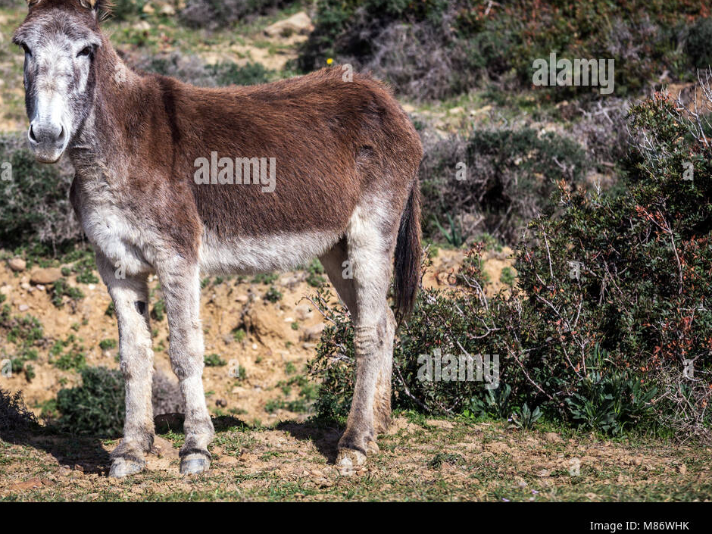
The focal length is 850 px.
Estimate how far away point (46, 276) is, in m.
9.332
